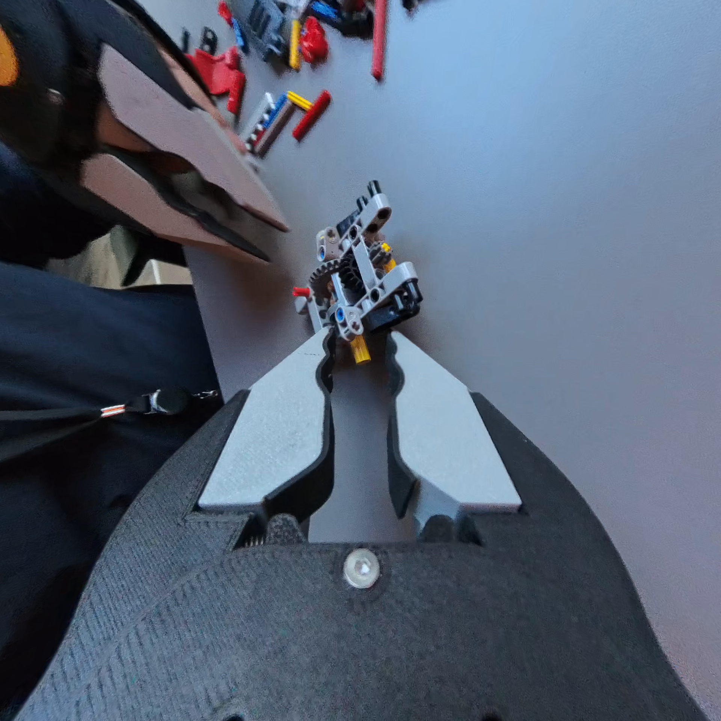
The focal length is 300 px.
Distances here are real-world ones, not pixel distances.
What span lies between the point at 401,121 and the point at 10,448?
13.54 inches

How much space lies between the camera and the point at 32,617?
22.2cm

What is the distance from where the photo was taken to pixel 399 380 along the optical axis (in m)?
0.10

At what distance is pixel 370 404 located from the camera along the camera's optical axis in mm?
169

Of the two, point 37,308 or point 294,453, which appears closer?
point 294,453

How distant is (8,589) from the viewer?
21.2cm

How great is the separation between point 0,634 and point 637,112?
1.461 ft

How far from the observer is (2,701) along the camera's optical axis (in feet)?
0.72

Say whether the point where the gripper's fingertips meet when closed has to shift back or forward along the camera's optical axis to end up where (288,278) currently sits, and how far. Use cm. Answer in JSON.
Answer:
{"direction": "forward", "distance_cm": 5.0}

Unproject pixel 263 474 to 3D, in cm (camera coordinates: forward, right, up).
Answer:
(6.9, -2.2, -2.6)

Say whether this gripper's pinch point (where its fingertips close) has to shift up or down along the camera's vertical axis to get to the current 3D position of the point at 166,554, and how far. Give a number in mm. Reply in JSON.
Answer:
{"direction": "down", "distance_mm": 49}

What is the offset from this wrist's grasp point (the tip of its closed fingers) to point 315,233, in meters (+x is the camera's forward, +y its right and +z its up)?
(0.031, -0.027, 0.064)

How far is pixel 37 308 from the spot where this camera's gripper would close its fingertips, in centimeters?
29.9

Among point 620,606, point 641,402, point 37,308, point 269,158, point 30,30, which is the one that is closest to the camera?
point 620,606

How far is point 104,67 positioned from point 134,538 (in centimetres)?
19.7

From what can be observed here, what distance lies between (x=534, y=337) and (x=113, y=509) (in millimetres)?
346

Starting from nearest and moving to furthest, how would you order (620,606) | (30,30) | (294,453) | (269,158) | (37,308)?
(620,606)
(294,453)
(30,30)
(269,158)
(37,308)

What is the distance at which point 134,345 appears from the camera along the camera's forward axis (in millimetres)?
294

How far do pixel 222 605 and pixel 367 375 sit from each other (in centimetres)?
12.9

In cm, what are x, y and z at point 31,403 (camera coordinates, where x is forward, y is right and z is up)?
(23.8, -25.9, -3.4)

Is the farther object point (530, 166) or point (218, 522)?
point (530, 166)

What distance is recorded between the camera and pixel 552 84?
108mm

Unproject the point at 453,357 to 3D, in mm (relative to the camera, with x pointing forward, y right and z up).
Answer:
(139, 42, 1)

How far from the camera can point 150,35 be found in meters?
0.16

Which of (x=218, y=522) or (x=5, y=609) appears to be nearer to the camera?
(x=218, y=522)

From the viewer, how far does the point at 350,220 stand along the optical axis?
0.456 feet

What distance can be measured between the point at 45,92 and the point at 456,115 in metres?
0.19
